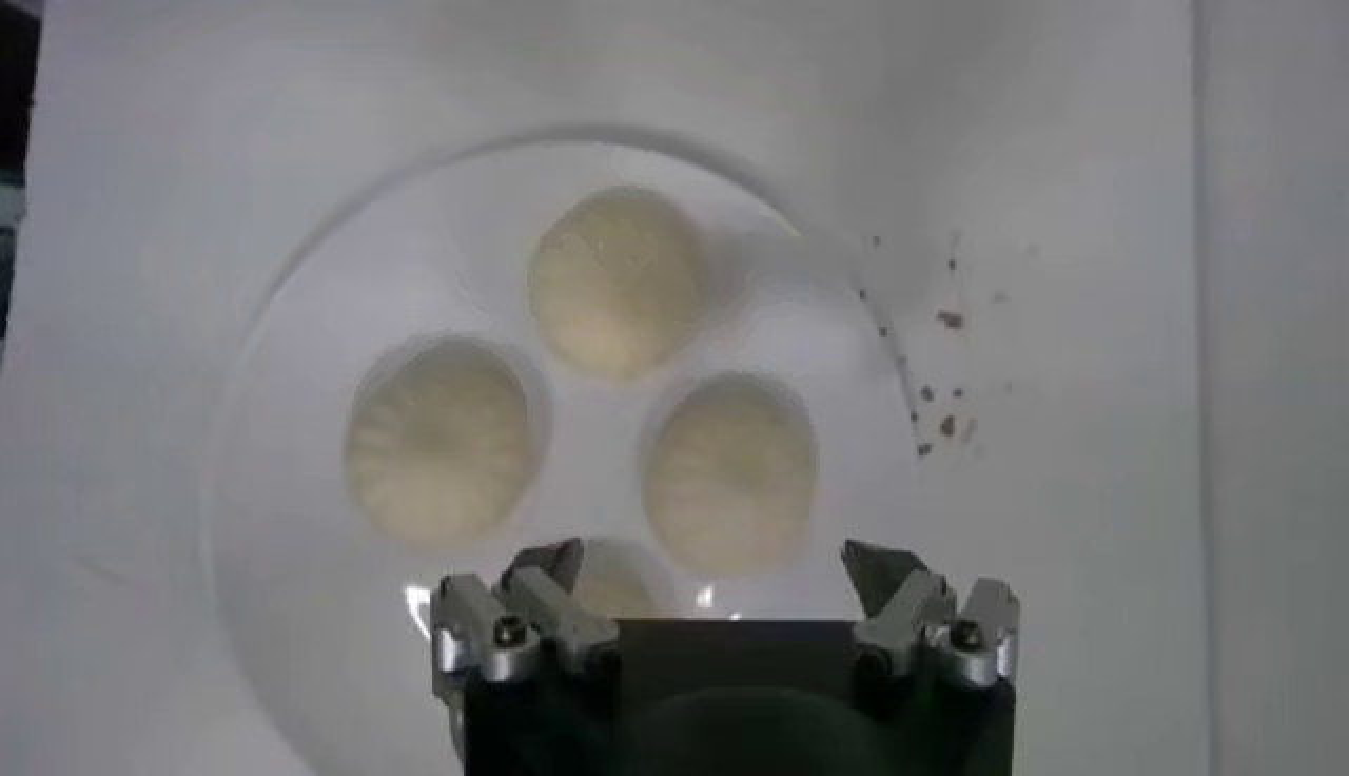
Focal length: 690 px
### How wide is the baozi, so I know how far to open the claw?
The baozi: about 8.4 cm.

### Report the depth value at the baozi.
The depth is 32.9 cm.

